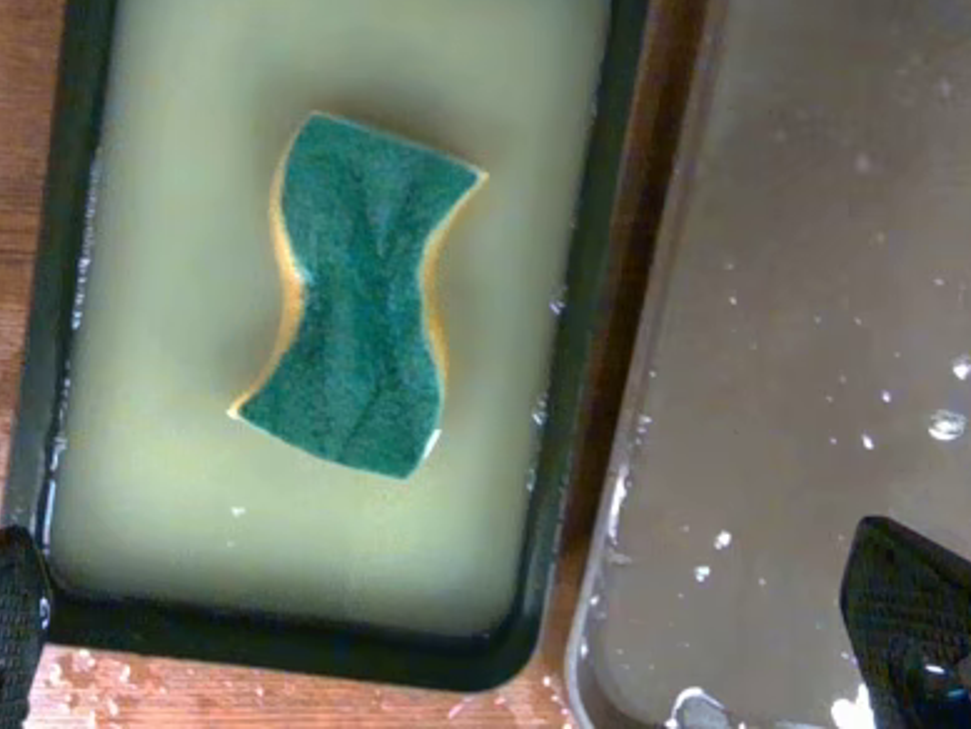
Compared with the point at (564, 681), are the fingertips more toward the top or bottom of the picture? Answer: top
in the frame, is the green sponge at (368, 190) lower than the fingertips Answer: no
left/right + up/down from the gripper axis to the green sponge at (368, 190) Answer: left by 3 cm; down by 2 cm
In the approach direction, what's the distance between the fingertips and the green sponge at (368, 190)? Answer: 19 cm
